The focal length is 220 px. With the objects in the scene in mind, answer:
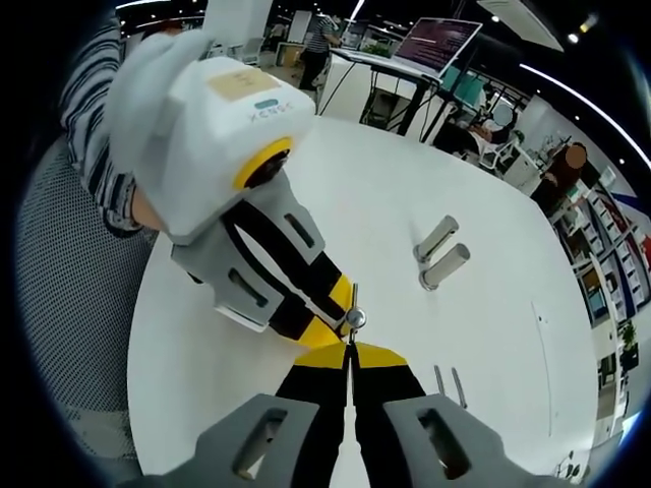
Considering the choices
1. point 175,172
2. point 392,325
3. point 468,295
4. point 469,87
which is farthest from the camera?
point 469,87

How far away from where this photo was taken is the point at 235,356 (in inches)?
5.60

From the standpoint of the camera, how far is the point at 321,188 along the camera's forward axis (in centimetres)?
27.6

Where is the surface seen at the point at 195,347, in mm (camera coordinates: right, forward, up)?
(-117, 135, -81)

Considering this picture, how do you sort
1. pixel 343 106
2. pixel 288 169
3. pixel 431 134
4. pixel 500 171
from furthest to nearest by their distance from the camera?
pixel 500 171 > pixel 431 134 > pixel 343 106 > pixel 288 169

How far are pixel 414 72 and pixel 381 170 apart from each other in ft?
1.030

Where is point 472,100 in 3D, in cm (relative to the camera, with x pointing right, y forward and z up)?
(102.2, 110.7, 113.5)

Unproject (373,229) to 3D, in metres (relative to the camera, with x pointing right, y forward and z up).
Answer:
(0.043, 0.257, 0.024)

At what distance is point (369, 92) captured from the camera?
144.9 cm

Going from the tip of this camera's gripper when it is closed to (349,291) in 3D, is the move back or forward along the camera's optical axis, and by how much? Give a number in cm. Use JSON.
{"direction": "forward", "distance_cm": 2.5}

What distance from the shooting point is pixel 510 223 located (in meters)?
0.406

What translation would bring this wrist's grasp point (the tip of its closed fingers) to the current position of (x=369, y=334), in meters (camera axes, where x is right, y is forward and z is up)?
(0.024, 0.057, -0.016)

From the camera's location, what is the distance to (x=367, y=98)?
1490 mm

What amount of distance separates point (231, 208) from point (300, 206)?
0.152 feet

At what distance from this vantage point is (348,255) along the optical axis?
0.226 meters

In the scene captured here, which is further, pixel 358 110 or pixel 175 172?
pixel 358 110

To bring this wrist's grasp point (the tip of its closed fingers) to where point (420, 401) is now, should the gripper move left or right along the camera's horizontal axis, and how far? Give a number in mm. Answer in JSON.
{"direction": "right", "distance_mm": 22}

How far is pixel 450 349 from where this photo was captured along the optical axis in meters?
0.191

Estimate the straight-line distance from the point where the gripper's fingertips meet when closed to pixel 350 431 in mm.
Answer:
86

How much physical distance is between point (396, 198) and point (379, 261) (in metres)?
0.122

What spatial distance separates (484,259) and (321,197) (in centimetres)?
27.0

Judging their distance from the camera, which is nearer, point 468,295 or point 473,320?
point 473,320

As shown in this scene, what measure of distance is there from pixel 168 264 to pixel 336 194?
218 millimetres

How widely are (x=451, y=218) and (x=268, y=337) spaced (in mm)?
212

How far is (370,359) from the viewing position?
0.092 meters

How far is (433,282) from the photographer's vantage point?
8.62 inches
